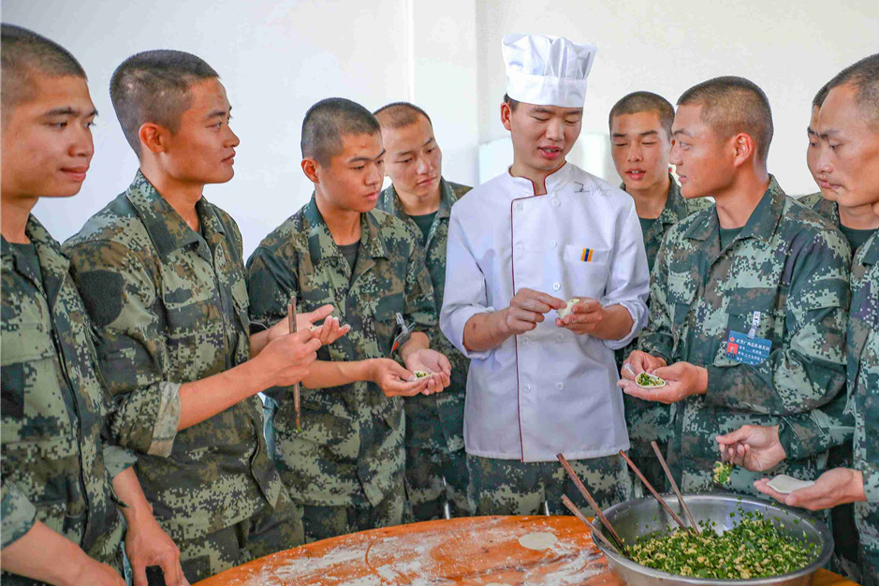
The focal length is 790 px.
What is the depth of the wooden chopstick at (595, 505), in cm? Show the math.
Edges: (558, 454), (627, 554)
Real size ≈ 22.9 cm
Size in the image = √((627 − 558)² + (554 − 454)²) = 121 px
Depth = focal length × real size / size in the image = 790 × 22.9 / 121 = 149.5 cm
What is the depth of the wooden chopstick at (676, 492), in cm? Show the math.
Edges: (651, 442), (698, 534)
Real size ≈ 20.3 cm
Size in the image = √((698 − 651)² + (534 − 442)²) = 103 px
Depth = focal length × real size / size in the image = 790 × 20.3 / 103 = 155.7 cm
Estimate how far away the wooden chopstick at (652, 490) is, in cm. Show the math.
Edges: (620, 452), (685, 529)
Real size ≈ 20.0 cm
Size in the image = √((685 − 620)² + (529 − 452)²) = 101 px
Depth = focal length × real size / size in the image = 790 × 20.0 / 101 = 156.4 cm
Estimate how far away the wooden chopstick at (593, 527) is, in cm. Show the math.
Edges: (562, 501), (627, 552)
Real size ≈ 15.0 cm
Size in the image = √((627 − 562)² + (552 − 501)²) = 83 px
Depth = focal length × real size / size in the image = 790 × 15.0 / 83 = 142.8 cm
